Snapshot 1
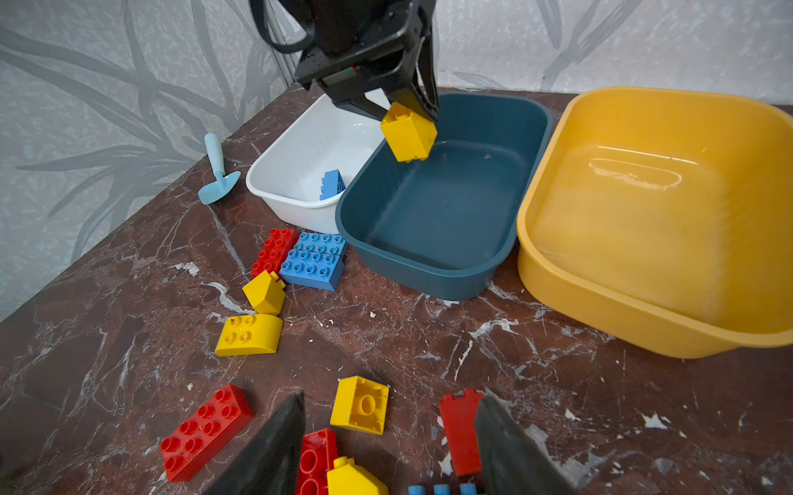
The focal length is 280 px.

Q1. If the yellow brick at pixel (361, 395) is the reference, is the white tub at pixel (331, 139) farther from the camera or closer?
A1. farther

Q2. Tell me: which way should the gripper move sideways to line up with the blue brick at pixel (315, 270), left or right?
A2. left

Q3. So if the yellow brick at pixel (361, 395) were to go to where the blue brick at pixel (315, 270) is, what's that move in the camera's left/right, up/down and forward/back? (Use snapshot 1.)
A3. 0.057 m left, then 0.084 m up, then 0.083 m forward

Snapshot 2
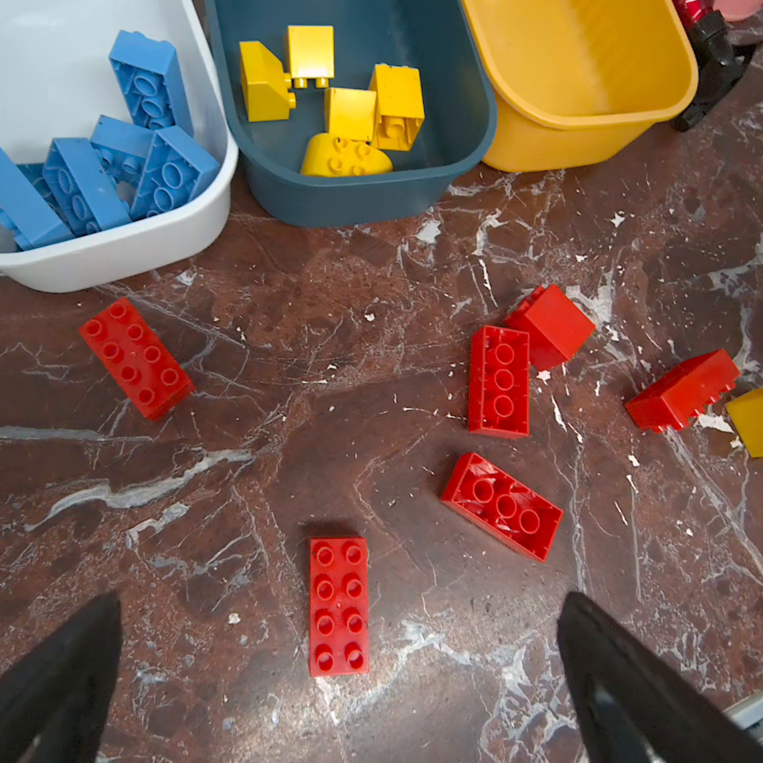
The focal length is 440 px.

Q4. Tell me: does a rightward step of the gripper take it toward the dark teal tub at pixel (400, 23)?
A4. yes

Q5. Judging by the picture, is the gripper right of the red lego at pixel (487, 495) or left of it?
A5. left

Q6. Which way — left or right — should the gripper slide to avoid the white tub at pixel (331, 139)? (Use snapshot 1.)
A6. right

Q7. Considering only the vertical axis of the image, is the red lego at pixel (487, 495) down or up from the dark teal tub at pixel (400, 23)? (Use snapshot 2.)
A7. down

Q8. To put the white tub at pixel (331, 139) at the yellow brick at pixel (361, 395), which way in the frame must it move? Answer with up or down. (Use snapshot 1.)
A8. down

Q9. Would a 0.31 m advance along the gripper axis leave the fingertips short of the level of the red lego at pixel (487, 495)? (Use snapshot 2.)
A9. no

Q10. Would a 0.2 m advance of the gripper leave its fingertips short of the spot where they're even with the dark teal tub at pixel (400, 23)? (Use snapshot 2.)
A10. yes

